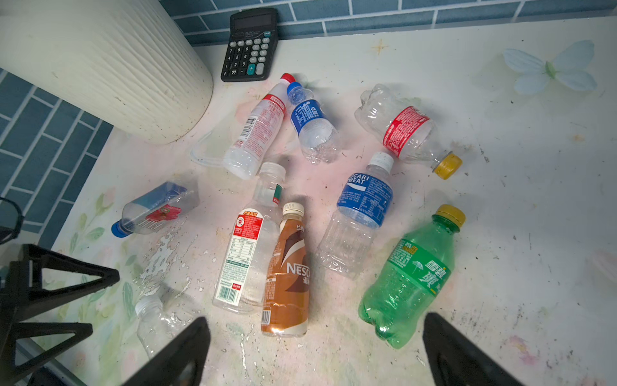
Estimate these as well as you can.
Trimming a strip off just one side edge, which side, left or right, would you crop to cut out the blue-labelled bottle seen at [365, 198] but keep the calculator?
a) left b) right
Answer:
b) right
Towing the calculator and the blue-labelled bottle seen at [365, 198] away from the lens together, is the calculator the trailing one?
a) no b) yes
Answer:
a) no
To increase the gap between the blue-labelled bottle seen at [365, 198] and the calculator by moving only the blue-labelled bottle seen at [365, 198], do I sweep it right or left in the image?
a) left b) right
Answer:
b) right
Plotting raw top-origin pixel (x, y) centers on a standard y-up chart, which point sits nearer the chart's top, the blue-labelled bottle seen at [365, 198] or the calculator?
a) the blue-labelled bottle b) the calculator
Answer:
a) the blue-labelled bottle
